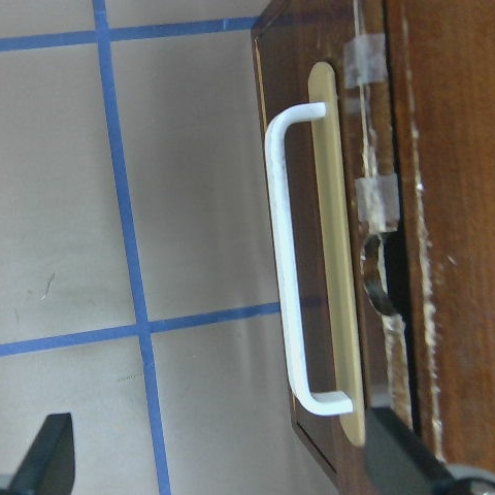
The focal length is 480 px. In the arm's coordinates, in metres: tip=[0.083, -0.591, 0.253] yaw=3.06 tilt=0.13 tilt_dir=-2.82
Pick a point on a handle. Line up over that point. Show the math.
Handle: at (335, 402)
Going straight down, the gripper lands at: (161, 299)
Error right in the image ≈ 0.081 m
Error up in the image ≈ -0.033 m
Image right, in the arm's axes = (cos(yaw), sin(yaw)) = (cos(3.06), sin(3.06)) = (-0.997, 0.082)
Image up, in the arm's axes = (-sin(yaw), cos(yaw)) = (-0.082, -0.997)
Move = error right × image right + error up × image up = 0.081 × (-0.997, 0.082) + (-0.033) × (-0.082, -0.997) = (-0.078, 0.040) m
Target = tip + move = (0.083, -0.591) + (-0.078, 0.040) = (0.005, -0.551) m
Length of the move = √((-0.078)² + 0.040²) = 0.088 m
Lined up before the move (within 0.02 m)? 0.088 ≥ 0.02, so no
